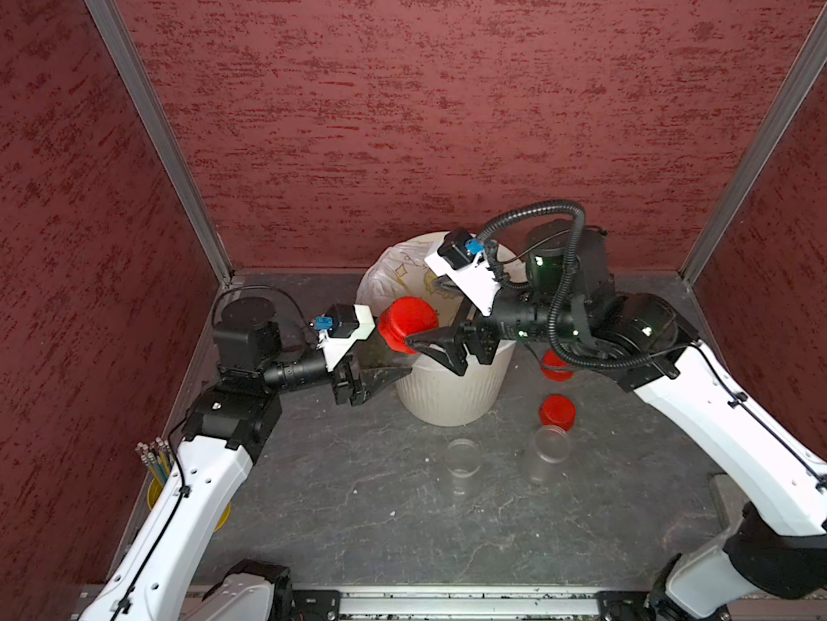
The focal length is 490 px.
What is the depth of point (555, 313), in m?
0.461
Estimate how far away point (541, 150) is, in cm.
99.7
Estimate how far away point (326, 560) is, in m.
0.813
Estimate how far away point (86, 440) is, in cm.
78.3
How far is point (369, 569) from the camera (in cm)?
80.4
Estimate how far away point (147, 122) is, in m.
0.934
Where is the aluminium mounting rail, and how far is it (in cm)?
(373, 617), 76.7 cm
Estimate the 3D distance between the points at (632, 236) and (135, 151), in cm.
108.0
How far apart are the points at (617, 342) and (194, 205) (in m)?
0.995
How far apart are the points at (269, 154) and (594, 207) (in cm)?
72.0
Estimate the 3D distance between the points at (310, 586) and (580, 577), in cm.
44.4
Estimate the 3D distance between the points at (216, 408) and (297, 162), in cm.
66.3
